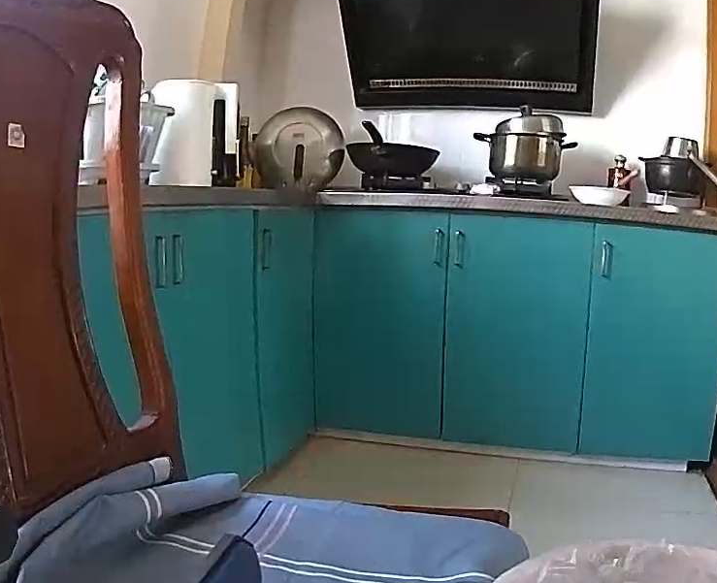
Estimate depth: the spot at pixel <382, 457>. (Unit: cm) It's roughly 177.7 cm from the lens.
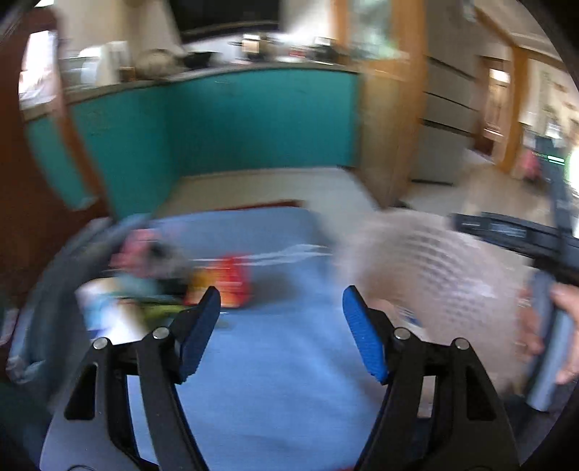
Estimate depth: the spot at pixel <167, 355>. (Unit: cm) It's roughly 6.3 cm from the lens.
